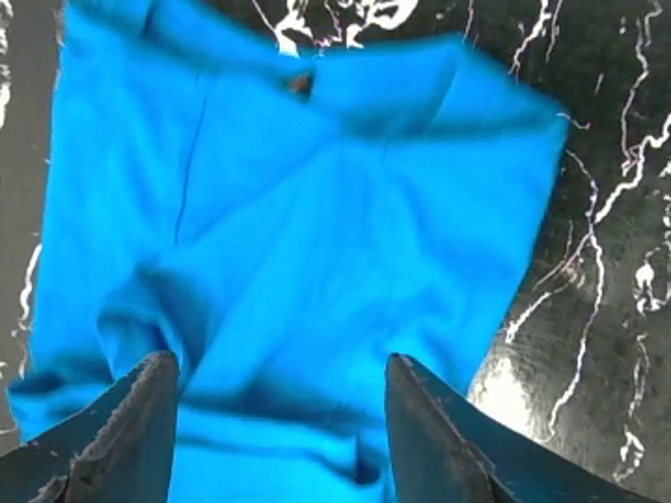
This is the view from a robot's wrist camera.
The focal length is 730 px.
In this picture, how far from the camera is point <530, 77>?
11.8 inches
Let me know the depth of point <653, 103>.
11.4 inches
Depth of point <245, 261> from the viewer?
13.0 inches
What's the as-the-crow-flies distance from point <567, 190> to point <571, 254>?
1.0 inches
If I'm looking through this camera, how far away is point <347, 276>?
12.5 inches
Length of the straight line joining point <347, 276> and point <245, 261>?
1.9 inches
